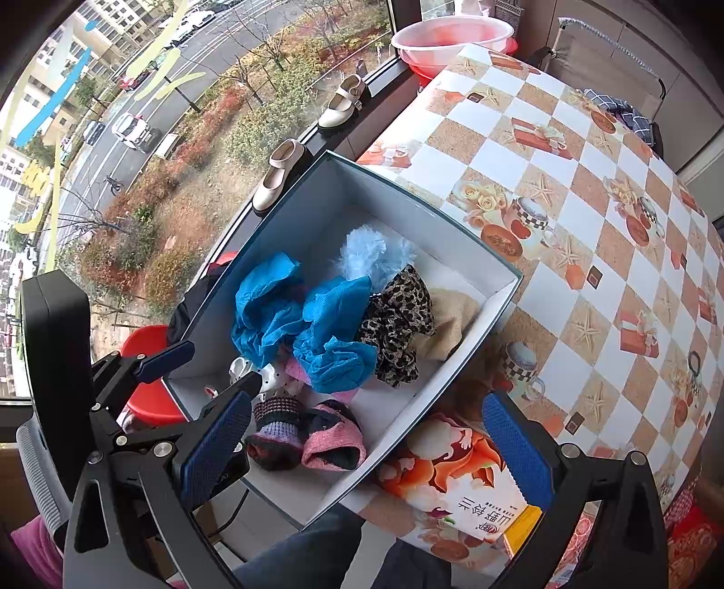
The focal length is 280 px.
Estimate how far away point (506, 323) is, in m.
0.271
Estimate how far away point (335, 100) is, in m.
0.708
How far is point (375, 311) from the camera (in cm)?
23.5
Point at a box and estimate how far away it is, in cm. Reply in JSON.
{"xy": [338, 195], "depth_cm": 29.2}
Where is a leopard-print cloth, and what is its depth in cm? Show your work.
Position in the image: (401, 311)
Edge pixels: (378, 377), (418, 274)
Size in pixels = √((418 - 378)² + (377 - 274)²) = 110 px
Physical size ≈ 9.2 cm
Distance from the camera = focal length · physical size / size in pixels = 280 · 9.2 / 110 = 23.4 cm
